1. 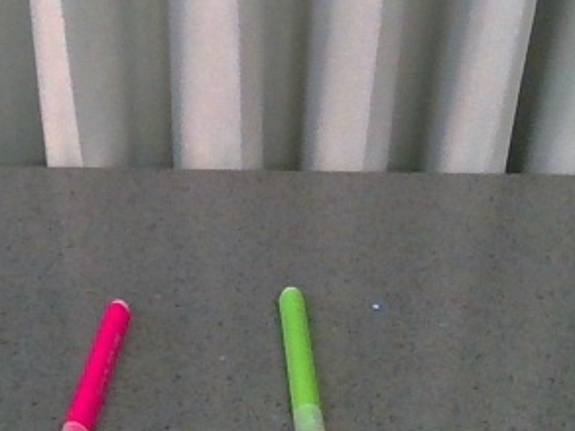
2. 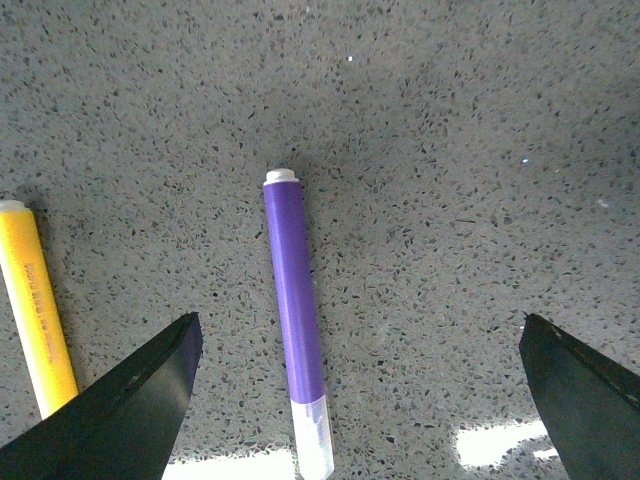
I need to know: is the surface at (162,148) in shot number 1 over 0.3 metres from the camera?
Yep
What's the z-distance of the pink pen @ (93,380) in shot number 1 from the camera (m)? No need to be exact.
0.44 metres
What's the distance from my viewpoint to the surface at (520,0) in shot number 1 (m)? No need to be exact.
0.58 metres
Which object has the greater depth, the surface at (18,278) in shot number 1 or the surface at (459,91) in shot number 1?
The surface at (459,91) in shot number 1
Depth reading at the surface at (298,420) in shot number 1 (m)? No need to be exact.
0.43 metres
